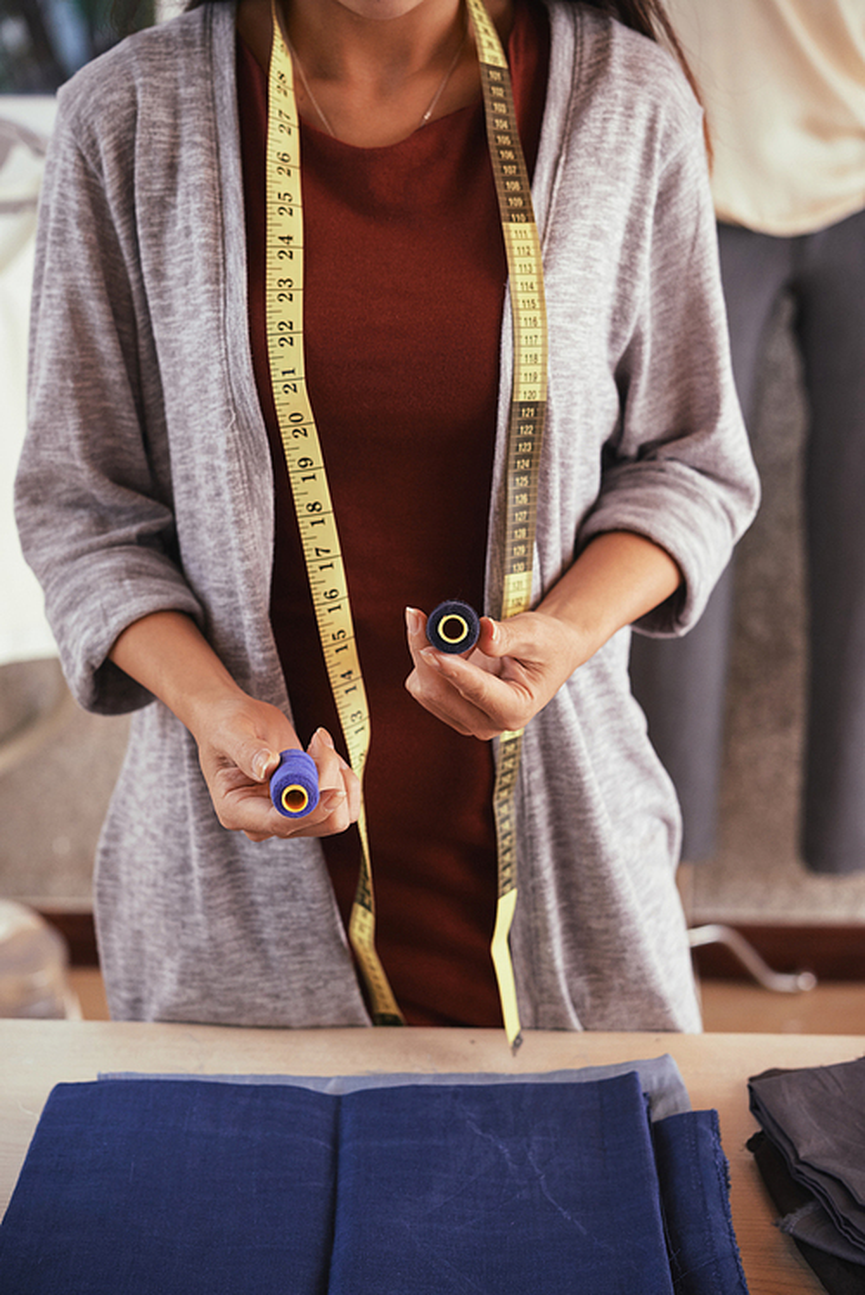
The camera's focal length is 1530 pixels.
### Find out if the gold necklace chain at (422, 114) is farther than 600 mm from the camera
Yes.

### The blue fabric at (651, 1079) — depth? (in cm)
84.1 cm.

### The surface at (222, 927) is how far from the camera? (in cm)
98.0 cm.

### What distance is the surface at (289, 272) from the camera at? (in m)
0.893 m.

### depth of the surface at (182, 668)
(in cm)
88.9 cm.

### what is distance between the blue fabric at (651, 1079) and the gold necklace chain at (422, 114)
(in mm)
584 mm.

